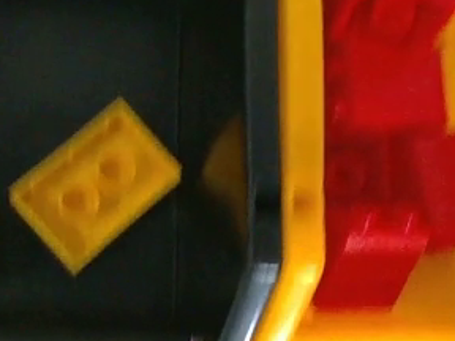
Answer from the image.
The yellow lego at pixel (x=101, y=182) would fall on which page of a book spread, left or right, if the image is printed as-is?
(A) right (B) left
B
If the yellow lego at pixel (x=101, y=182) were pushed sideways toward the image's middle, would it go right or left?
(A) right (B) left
A
